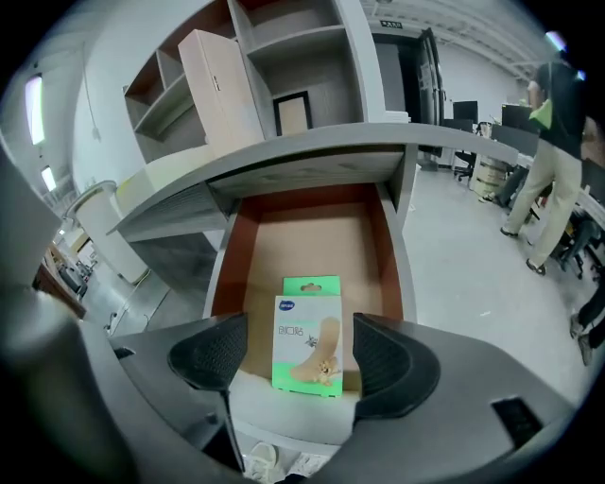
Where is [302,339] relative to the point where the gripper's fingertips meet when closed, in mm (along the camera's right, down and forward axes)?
(10, 47, 23)

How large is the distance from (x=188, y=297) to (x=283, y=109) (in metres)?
0.875

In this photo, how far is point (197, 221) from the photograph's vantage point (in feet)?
0.627

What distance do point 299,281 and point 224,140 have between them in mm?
308

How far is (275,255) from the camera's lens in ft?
0.653

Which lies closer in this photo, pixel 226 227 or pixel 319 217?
pixel 226 227

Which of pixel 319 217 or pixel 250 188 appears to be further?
pixel 319 217

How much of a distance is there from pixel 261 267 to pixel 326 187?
0.144 metres

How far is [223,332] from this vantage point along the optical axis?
6.4 cm

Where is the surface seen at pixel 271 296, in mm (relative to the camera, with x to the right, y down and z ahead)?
(-37, 70, 176)

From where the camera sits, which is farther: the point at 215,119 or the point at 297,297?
the point at 215,119

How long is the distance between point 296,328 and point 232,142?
339mm

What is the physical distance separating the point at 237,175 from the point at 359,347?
0.586 feet

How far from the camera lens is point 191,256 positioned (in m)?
0.638

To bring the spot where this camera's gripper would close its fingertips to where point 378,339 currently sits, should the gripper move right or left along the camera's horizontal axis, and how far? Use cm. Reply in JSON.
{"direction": "right", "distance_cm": 4.6}

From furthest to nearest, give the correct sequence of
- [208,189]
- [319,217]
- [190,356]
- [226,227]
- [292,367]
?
[319,217]
[226,227]
[208,189]
[292,367]
[190,356]

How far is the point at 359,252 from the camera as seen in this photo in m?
0.171

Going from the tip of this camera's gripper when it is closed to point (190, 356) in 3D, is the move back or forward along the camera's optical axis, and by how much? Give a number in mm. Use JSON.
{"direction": "back", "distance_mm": 69}

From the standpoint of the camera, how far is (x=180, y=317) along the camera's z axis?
513mm

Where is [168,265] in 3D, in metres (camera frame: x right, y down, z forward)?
(-0.606, 0.107, 0.517)

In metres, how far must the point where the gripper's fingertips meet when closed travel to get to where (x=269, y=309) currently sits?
0.077

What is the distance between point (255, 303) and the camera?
176 millimetres

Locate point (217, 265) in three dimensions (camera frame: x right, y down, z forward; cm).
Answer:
(-9.6, 2.7, 15.1)

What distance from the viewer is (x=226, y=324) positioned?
0.227ft

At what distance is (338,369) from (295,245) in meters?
0.155

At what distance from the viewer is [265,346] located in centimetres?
15.0

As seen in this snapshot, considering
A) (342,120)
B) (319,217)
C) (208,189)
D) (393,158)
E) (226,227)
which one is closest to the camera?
(393,158)
